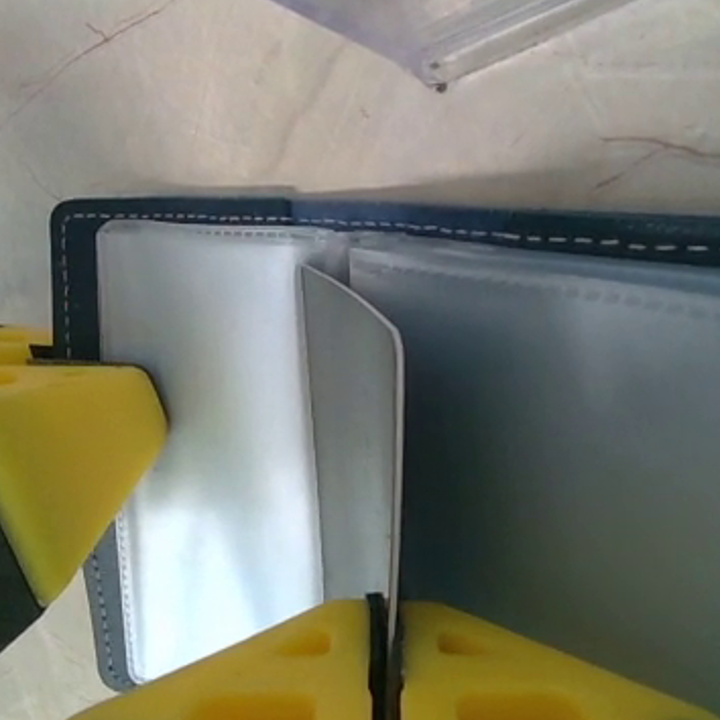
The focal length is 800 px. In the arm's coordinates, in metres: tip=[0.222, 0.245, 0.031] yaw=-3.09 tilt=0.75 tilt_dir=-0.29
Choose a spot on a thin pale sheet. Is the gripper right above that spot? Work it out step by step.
Thin pale sheet: pixel (352, 422)
Going straight down, the gripper lands at: (462, 591)
Offset right in the image: about -0.018 m
Offset up in the image: about 0.020 m
Image right, in the arm's axes = (cos(yaw), sin(yaw)) = (cos(-3.09), sin(-3.09)) = (-0.999, -0.052)
Image up, in the arm's axes = (-sin(yaw), cos(yaw)) = (0.052, -0.999)
Move = offset right * image right + offset up * image up = -0.018 * (-0.999, -0.052) + 0.020 * (0.052, -0.999) = (0.019, -0.019) m
New position = tip + move = (0.222, 0.245) + (0.019, -0.019) = (0.241, 0.226) m
Length of the move = sqrt(0.019^2 + (-0.019)^2) = 0.027 m
Lined up (within 0.02 m)? 0.027 >= 0.02, so no
